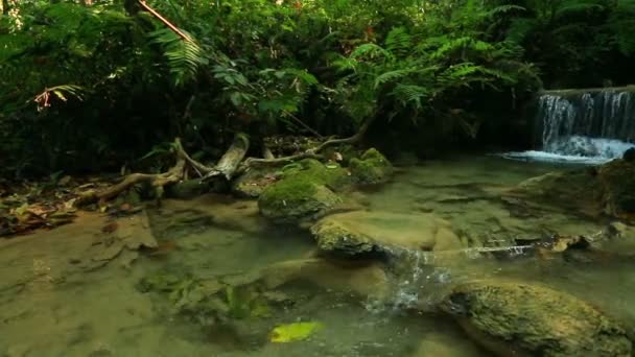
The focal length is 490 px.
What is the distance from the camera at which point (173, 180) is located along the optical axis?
5.24 metres

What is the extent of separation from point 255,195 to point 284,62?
297 cm

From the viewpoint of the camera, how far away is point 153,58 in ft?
18.2

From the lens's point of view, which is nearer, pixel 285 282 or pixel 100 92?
pixel 285 282

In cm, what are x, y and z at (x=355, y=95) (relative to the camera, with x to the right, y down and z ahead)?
(54, -118, 696)

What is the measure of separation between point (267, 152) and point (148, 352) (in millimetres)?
4197

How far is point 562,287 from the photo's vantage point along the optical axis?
8.80ft

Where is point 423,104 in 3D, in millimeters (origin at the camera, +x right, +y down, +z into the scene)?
(1557, -1081, 7207)

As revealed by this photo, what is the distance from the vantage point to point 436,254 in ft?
10.4

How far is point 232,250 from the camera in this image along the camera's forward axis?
11.8 feet

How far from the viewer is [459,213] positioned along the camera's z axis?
4.16 m

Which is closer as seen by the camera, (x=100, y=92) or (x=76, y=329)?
(x=76, y=329)

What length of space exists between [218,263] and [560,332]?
7.05 ft

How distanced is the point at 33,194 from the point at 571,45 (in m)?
9.42

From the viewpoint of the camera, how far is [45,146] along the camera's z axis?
6191 mm

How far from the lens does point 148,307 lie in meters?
2.73

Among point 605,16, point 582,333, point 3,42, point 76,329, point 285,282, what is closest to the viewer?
point 582,333

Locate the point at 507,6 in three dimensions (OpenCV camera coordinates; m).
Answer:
(3.18, -2.89, 8.24)

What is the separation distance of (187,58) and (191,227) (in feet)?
4.99

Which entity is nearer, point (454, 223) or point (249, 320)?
point (249, 320)

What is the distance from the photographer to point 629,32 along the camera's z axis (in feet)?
27.6

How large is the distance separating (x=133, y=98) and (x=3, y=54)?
1.55 m

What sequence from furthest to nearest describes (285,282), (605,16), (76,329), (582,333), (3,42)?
(605,16) → (3,42) → (285,282) → (76,329) → (582,333)
